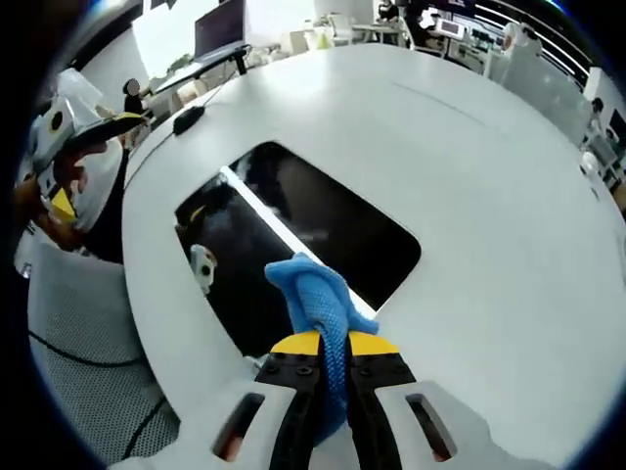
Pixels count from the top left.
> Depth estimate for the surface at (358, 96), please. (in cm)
29
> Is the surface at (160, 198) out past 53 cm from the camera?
No.
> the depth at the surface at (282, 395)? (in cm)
5
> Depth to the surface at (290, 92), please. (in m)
0.33
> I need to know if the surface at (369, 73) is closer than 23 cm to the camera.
No.
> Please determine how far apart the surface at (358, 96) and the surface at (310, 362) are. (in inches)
15
